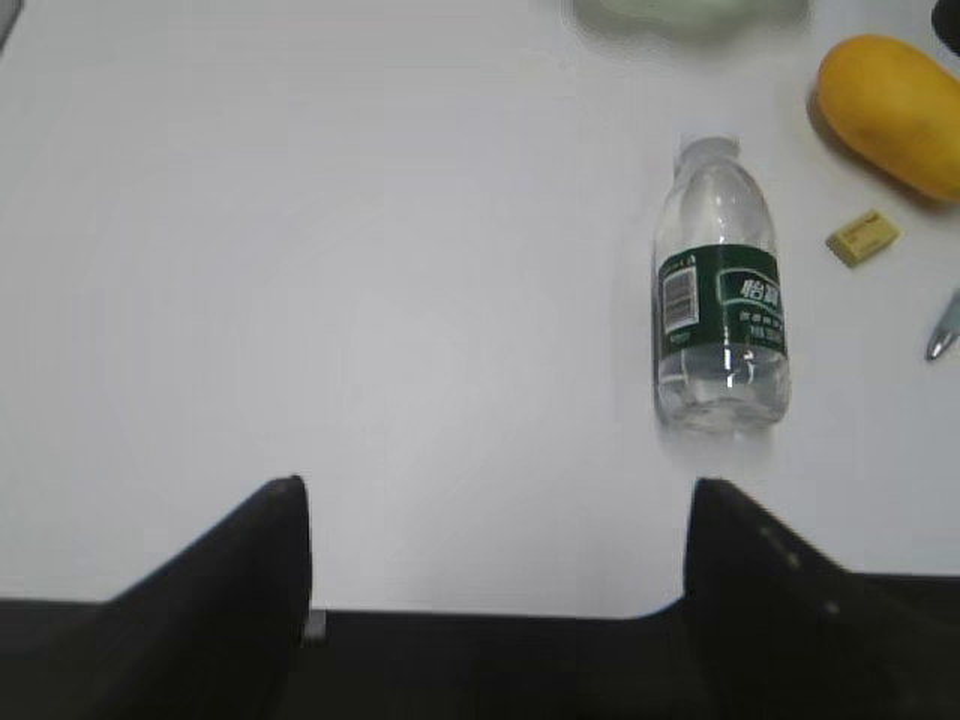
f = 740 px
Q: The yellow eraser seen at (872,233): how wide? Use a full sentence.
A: From the image, the width of the yellow eraser seen at (872,233) is estimated at 2.1 centimeters.
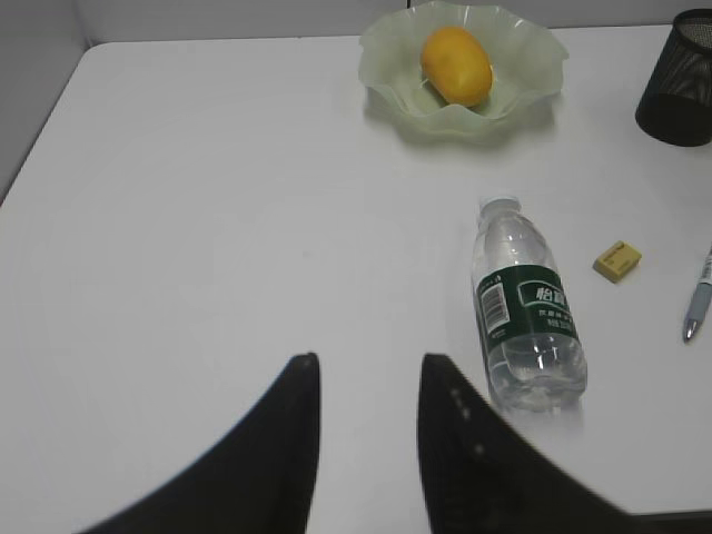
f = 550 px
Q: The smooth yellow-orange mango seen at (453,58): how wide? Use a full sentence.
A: From the image, the width of the smooth yellow-orange mango seen at (453,58) is estimated at 6.1 centimeters.
